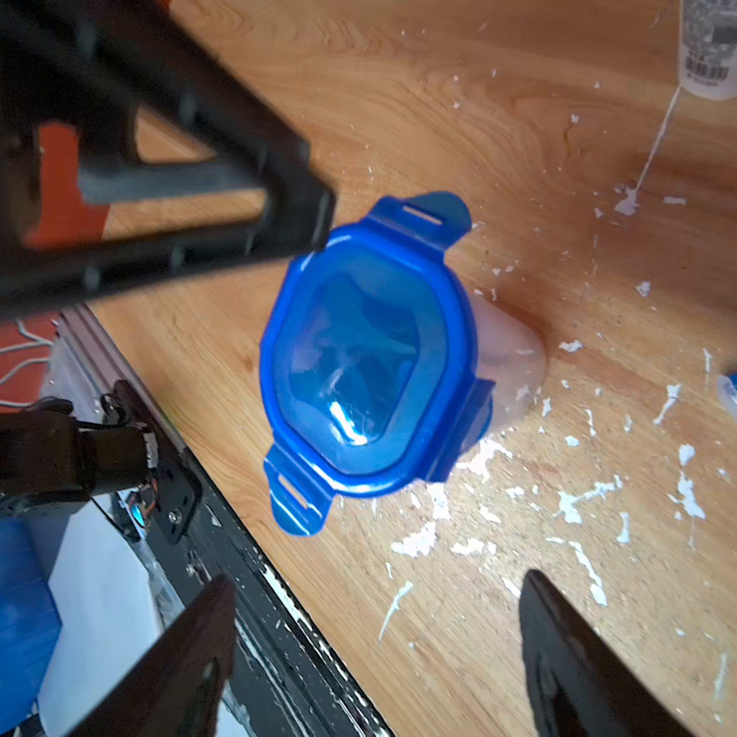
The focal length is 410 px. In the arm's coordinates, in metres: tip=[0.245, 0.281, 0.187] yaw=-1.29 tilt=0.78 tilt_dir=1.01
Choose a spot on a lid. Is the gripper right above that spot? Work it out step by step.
Lid: pixel (376, 400)
Going straight down, the gripper lands at: (544, 478)
Gap right in the picture ≈ -0.017 m
Gap up in the picture ≈ 0.041 m
Picture right, in the arm's axes = (cos(yaw), sin(yaw)) = (cos(-1.29), sin(-1.29)) = (0.277, -0.961)
Picture up, in the arm's axes = (-sin(yaw), cos(yaw)) = (0.961, 0.277)
Move = gap right × picture right + gap up × picture up = -0.017 × (0.277, -0.961) + 0.041 × (0.961, 0.277) = (0.035, 0.028) m
Target = tip + move = (0.245, 0.281) + (0.035, 0.028) = (0.280, 0.309) m
Distance to move = √(0.035² + 0.028²) = 0.045 m
Lined up (within 0.02 m)? 0.045 ≥ 0.02, so no
